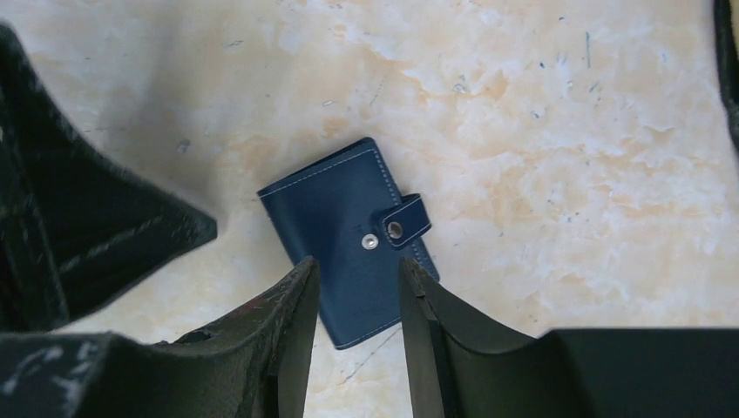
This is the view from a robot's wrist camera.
### Let me know the depth of the spot at pixel 195,127. [millimetres]
Roughly 212mm from the viewpoint.

### Can you tell how far the spot at pixel 350,16 is from the camera (millimetres)?
Somewhere near 226mm.

### Is the gap between the camera and the spot at pixel 233,229 smaller than 110mm?
No.

### At what distance from the camera does the spot at pixel 396,160 appear (millimetres)?
Around 238mm.

### How far off is the spot at pixel 188,32 from whoever took this picture (millimetres)?
Somewhere near 208mm.

